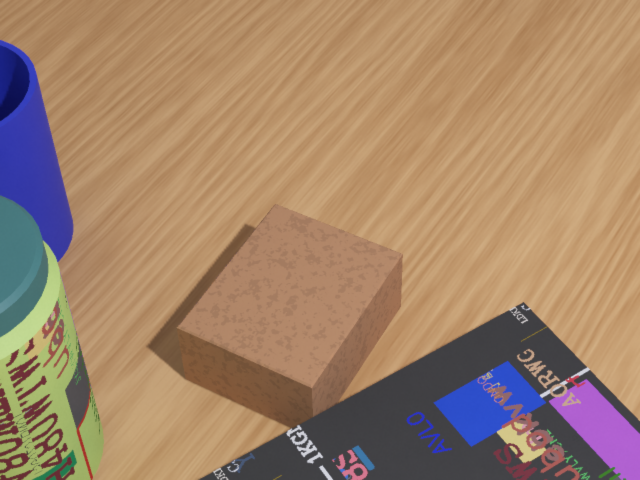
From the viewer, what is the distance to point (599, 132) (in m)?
0.672

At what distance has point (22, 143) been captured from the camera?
558 millimetres

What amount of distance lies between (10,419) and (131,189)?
20.9cm

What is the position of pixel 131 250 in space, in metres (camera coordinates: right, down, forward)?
(-0.093, 0.005, 0.624)

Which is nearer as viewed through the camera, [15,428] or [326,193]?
[15,428]

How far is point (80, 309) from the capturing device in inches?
23.59

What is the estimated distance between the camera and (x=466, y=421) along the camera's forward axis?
1.714 ft

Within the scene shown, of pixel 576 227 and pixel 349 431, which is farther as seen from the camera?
pixel 576 227

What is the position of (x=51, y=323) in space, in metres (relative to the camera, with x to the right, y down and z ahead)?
(-0.097, 0.030, 0.456)

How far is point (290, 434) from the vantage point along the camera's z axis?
520 millimetres

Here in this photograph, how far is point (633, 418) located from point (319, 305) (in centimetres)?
13.9

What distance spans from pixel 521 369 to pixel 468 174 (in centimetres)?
14.5

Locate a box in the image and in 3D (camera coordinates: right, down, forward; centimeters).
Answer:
(291, 317), at (-1.2, 3.3, 54.3)

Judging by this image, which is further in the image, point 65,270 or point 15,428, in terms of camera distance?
point 65,270

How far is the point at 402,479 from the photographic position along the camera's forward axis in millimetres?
505

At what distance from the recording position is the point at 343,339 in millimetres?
535

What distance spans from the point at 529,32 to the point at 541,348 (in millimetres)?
248

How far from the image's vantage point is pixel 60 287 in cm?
46.4
